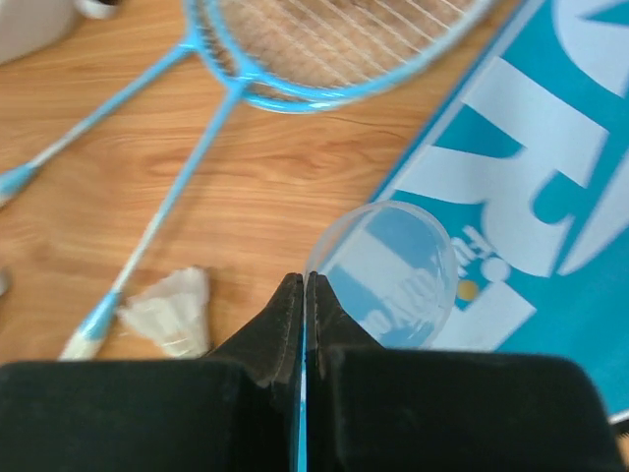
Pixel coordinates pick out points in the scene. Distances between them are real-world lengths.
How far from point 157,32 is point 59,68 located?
0.119 meters

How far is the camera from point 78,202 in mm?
377

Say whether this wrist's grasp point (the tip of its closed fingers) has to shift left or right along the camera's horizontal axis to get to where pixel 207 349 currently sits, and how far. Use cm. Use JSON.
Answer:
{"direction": "left", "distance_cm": 7.1}

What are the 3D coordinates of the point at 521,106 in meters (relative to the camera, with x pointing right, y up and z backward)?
(0.107, 0.067, -0.219)

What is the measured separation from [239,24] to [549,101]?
19.7 cm

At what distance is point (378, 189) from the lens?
254 millimetres

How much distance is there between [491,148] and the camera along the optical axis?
22.7 cm

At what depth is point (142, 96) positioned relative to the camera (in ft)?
1.098

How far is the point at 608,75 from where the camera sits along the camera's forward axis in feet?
0.668

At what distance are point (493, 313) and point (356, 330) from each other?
167mm

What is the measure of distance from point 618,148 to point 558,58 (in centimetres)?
5.3

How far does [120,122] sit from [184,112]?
68 millimetres

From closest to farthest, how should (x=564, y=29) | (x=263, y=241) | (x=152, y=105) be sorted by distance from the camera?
(x=564, y=29) < (x=263, y=241) < (x=152, y=105)

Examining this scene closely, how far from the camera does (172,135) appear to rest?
32.7 centimetres

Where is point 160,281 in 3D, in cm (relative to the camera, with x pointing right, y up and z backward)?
(-12.0, -3.6, -32.6)

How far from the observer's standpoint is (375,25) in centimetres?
24.8

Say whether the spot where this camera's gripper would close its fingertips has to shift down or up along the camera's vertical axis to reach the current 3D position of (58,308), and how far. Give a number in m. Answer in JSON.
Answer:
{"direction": "down", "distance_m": 0.053}

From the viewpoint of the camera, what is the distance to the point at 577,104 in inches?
8.27

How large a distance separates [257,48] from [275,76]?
2.8 cm

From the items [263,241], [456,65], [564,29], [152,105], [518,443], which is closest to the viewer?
[518,443]

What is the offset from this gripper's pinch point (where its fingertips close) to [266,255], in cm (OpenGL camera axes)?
(-2.5, 0.3, -15.3)

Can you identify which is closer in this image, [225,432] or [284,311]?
[225,432]

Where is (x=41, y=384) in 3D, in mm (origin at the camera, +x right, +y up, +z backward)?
(-22, -12, -33)

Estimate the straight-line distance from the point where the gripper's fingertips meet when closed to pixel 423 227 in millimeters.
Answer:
121

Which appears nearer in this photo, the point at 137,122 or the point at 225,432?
the point at 225,432

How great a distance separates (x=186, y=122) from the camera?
320 mm

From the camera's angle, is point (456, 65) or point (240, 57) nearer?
point (456, 65)
